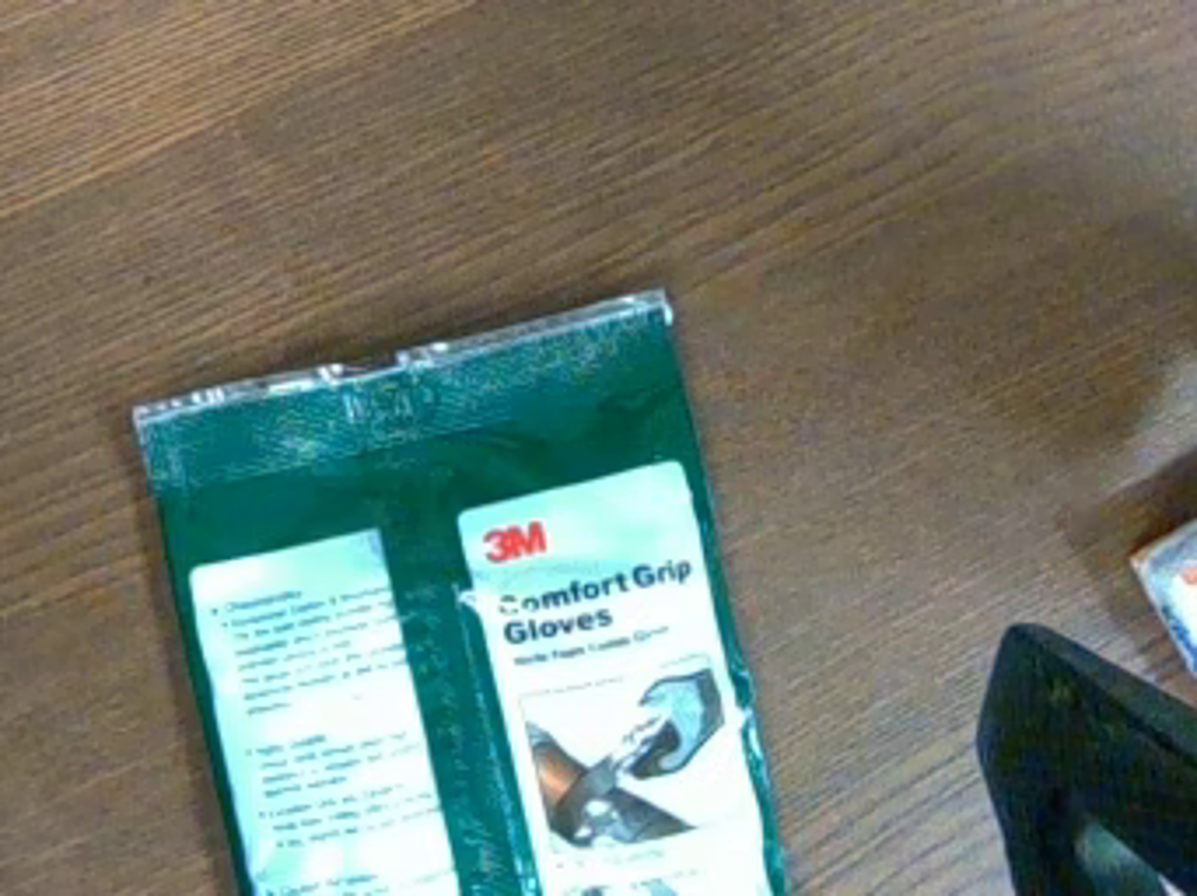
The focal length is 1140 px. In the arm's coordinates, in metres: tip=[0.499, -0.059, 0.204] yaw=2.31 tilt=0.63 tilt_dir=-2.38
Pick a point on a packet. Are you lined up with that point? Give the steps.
Packet: pixel (470, 666)
Going straight down, the gripper lands at: (440, 563)
Error right in the picture ≈ 0.008 m
Error up in the picture ≈ -0.025 m
Picture right, in the arm's axes = (cos(yaw), sin(yaw)) = (cos(2.31), sin(2.31)) = (-0.674, 0.739)
Picture up, in the arm's axes = (-sin(yaw), cos(yaw)) = (-0.739, -0.674)
Move = error right × picture right + error up × picture up = 0.008 × (-0.674, 0.739) + (-0.025) × (-0.739, -0.674) = (0.013, 0.023) m
Goal = tip + move = (0.499, -0.059) + (0.013, 0.023) = (0.512, -0.036) m
Distance to move = √(0.013² + 0.023²) = 0.026 m
Lined up (within 0.02 m)? 0.026 ≥ 0.02, so no
